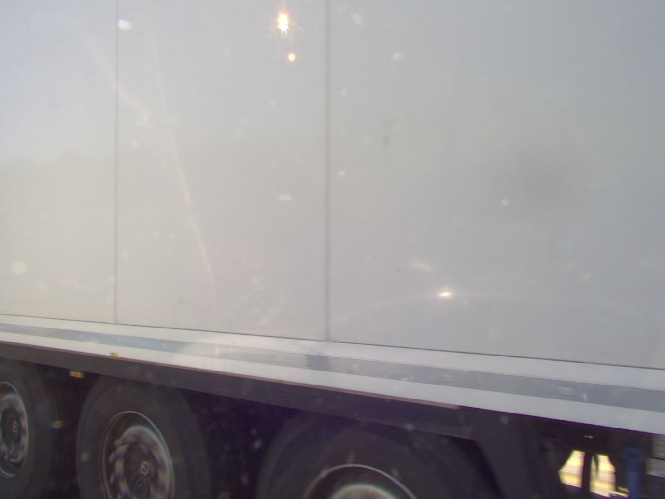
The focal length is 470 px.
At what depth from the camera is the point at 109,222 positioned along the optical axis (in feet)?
7.56

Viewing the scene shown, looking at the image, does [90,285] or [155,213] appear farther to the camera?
[90,285]

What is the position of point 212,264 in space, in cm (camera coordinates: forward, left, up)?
(199, 50, -6)

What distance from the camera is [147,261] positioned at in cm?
216

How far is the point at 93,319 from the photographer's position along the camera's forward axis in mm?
2346

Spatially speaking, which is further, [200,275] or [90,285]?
[90,285]

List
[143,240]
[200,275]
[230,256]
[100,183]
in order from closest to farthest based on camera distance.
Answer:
[230,256] < [200,275] < [143,240] < [100,183]

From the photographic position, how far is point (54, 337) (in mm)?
2391

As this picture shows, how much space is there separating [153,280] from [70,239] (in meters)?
0.67

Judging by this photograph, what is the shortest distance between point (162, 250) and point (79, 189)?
69 cm

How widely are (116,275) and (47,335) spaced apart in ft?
1.86

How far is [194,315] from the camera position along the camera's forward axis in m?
1.98

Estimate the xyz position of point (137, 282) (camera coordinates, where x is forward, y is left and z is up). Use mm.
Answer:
(2180, 902, -148)

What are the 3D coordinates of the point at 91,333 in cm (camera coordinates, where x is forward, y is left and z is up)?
(238, 123, -41)

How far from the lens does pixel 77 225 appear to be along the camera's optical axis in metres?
2.44

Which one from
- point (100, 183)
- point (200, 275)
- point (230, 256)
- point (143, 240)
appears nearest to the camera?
point (230, 256)

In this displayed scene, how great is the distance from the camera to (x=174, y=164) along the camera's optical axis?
6.84 feet

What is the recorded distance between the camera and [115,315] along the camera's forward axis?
2.24 meters

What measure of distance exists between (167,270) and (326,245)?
0.92m

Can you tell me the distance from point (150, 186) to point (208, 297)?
611 mm

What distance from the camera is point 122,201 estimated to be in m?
2.28

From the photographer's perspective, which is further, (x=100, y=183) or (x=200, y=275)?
(x=100, y=183)

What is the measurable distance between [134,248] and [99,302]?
34cm
